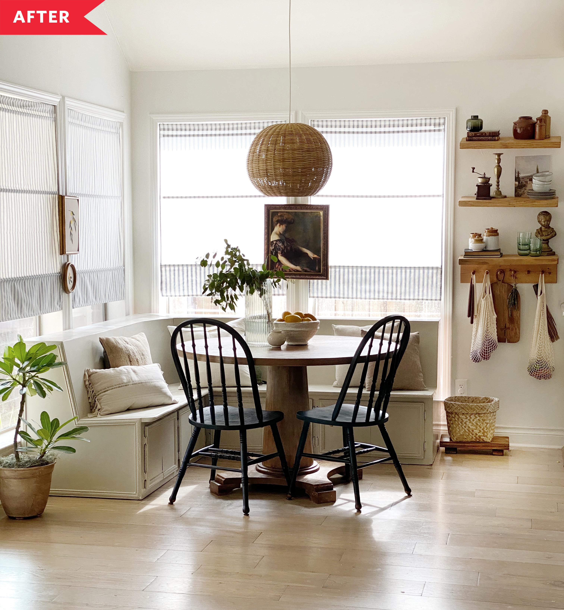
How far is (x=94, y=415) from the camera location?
402 centimetres

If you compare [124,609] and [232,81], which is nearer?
[124,609]

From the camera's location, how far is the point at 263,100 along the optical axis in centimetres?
525

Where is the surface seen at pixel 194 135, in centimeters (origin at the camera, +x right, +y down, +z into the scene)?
(-63, -121, 538)

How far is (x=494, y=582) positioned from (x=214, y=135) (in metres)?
3.61

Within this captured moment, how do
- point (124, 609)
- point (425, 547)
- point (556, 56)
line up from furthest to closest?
point (556, 56) → point (425, 547) → point (124, 609)

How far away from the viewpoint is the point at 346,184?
17.1ft

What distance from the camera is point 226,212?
538 cm

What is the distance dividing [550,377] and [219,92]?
9.71 ft

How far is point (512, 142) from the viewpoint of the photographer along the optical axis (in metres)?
4.77

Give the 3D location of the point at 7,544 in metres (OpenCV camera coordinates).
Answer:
(-1.19, 1.04, 3.27)

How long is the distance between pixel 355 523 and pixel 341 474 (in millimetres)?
708

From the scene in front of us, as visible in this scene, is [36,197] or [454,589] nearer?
[454,589]

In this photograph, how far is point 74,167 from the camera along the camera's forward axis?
4613 mm

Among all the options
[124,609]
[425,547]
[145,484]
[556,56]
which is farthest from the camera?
[556,56]

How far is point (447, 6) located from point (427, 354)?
218cm

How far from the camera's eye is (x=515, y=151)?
493 cm

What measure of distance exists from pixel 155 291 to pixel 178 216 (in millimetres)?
577

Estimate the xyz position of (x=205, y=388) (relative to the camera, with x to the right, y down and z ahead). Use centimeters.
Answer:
(-47, 51, 462)

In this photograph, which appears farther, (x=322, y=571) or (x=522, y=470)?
(x=522, y=470)

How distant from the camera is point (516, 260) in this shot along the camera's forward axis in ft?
16.0

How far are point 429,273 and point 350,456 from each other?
1887mm

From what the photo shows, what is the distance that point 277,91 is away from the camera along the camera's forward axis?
523 cm
